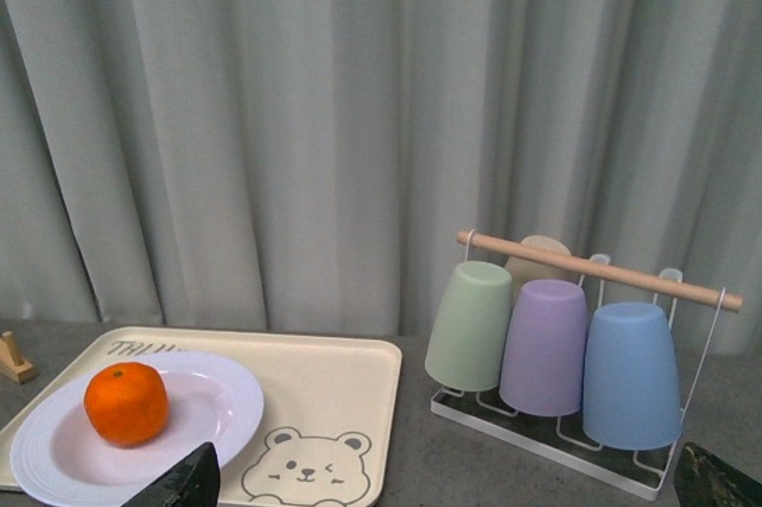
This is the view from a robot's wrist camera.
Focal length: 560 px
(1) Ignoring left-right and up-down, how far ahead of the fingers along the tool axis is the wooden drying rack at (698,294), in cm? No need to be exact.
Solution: 33 centimetres.
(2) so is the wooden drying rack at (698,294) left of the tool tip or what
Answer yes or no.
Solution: No.
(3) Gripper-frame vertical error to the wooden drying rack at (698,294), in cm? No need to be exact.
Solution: 13 centimetres down.
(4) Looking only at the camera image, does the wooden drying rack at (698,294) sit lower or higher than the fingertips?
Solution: Higher.
